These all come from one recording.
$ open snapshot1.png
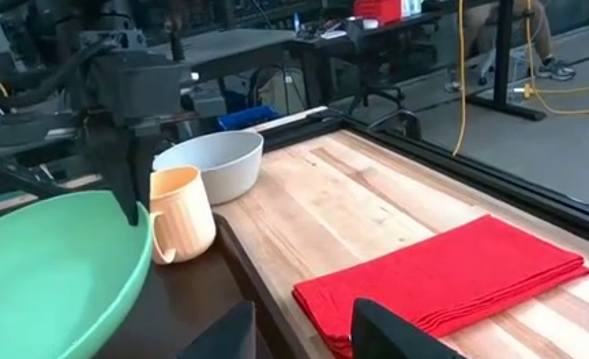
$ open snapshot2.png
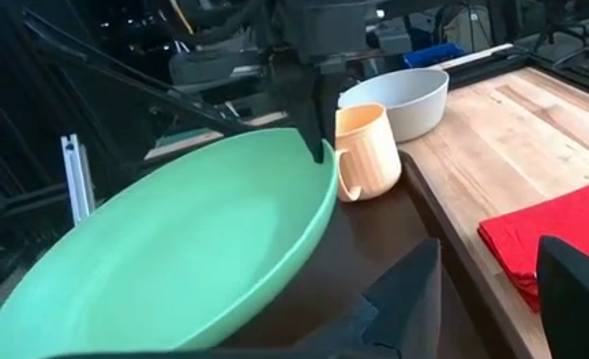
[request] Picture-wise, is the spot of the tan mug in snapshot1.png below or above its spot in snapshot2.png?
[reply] below
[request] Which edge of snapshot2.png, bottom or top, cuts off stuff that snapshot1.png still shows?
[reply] top
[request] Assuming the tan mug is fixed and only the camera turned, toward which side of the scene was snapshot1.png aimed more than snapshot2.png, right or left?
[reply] right
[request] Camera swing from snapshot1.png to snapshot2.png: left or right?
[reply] left
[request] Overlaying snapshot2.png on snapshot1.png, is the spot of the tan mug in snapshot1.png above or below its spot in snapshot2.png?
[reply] below
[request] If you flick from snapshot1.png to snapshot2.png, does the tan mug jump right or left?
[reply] right
